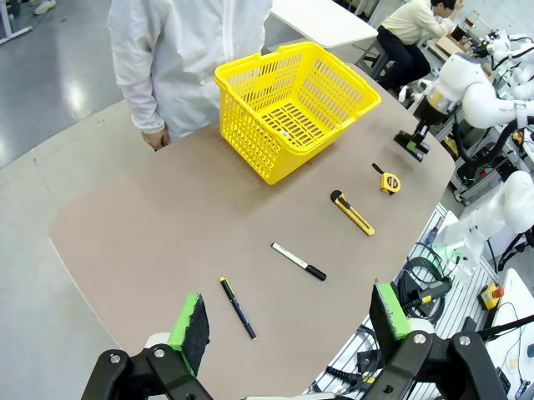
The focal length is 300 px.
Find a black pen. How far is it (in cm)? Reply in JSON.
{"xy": [237, 307], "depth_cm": 54.8}
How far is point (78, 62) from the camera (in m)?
1.877
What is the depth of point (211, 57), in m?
0.705
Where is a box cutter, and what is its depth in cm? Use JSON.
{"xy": [353, 212], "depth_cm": 72.9}
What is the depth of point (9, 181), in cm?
131.5
